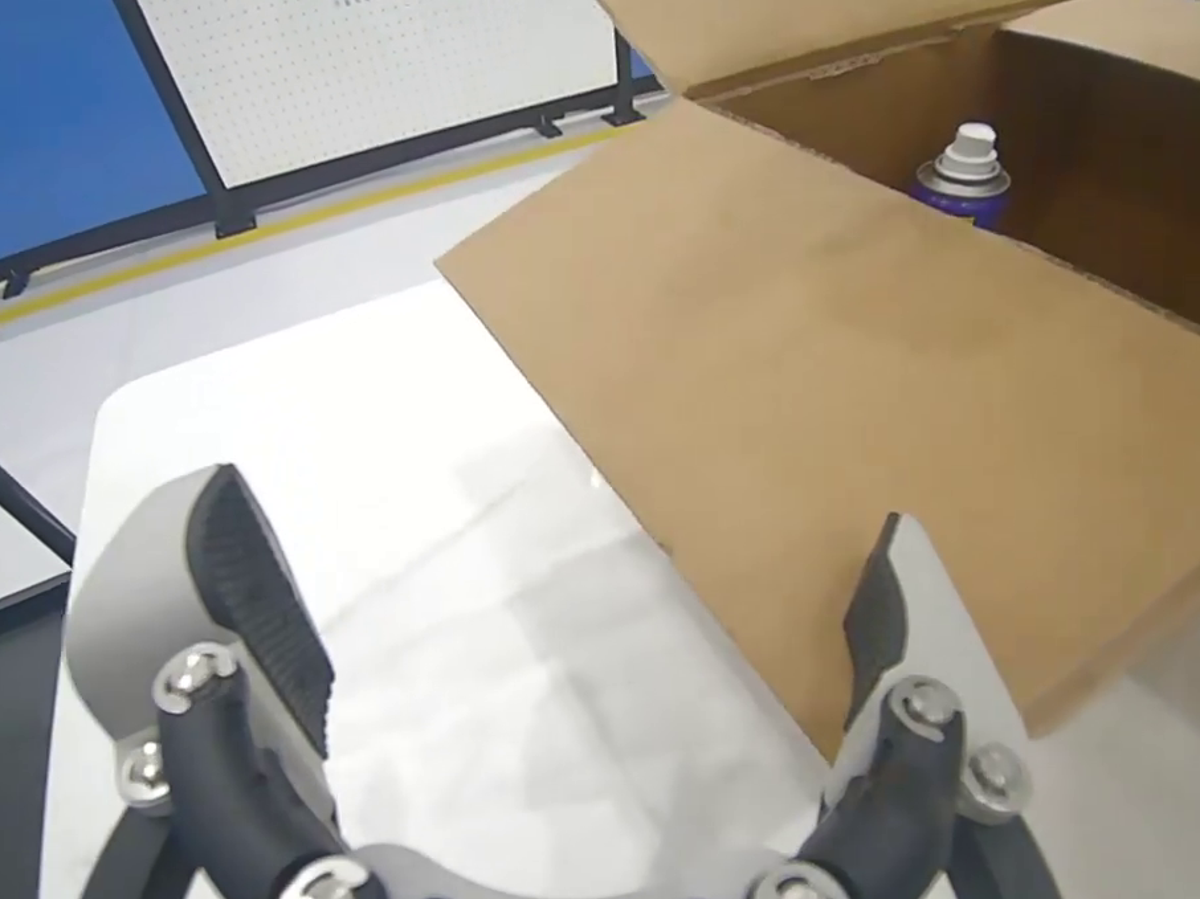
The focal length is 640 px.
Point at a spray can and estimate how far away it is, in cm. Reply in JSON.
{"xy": [963, 179], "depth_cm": 29.5}
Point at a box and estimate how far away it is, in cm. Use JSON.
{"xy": [780, 354], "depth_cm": 16.9}
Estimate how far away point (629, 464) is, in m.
0.165
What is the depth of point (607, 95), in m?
2.381
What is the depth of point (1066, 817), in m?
0.205
